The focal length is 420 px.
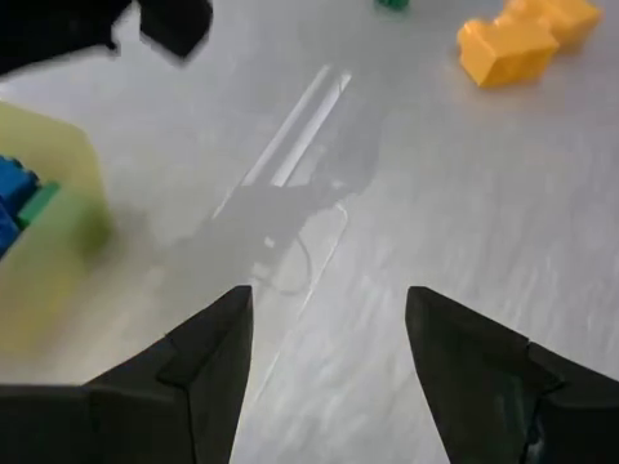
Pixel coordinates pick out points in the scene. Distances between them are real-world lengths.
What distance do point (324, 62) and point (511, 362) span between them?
13.93 inches

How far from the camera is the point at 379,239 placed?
0.292 m

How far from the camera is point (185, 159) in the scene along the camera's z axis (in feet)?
1.008

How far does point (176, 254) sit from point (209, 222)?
1.27 inches

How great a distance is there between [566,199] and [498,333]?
0.297 meters

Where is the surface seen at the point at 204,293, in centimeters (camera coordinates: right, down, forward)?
(-6.6, 3.8, 25.8)

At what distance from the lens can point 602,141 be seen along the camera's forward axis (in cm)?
36.2

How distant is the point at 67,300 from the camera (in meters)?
0.246

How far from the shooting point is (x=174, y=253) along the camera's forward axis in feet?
0.883

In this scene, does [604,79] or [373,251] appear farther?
[604,79]

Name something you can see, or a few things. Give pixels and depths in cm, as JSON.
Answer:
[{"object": "tray", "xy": [58, 277], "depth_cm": 23.1}]

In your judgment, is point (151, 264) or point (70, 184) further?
point (151, 264)

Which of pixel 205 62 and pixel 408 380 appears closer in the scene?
pixel 408 380

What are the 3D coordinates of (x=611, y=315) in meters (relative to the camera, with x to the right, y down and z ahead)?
(0.196, 0.054, 0.283)

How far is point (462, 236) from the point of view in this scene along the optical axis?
30.0cm

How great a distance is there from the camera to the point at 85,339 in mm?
236

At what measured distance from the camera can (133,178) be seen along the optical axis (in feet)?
0.965

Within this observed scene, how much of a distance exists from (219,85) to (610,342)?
1.103ft
